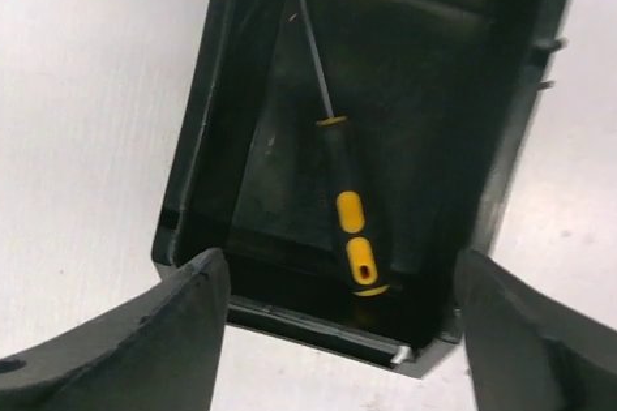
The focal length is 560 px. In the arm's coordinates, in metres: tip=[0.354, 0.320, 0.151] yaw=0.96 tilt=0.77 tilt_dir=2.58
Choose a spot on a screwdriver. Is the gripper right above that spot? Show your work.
Screwdriver: pixel (350, 210)
Where the gripper would land: (357, 209)
Gap right in the image ≈ -0.004 m
Gap up in the image ≈ 0.000 m
Image right, in the arm's axes = (cos(yaw), sin(yaw)) = (cos(0.96), sin(0.96)) = (0.574, 0.819)
Image up, in the arm's axes = (-sin(yaw), cos(yaw)) = (-0.819, 0.574)
Move = gap right · image right + gap up · image up = -0.004 · (0.574, 0.819) + 0.000 · (-0.819, 0.574) = (-0.002, -0.003) m
New position = tip + move = (0.354, 0.320) + (-0.002, -0.003) = (0.352, 0.317) m
Distance to move = √((-0.002)² + (-0.003)²) = 0.004 m
Lined up (within 0.02 m)? 0.004 < 0.02, so yes
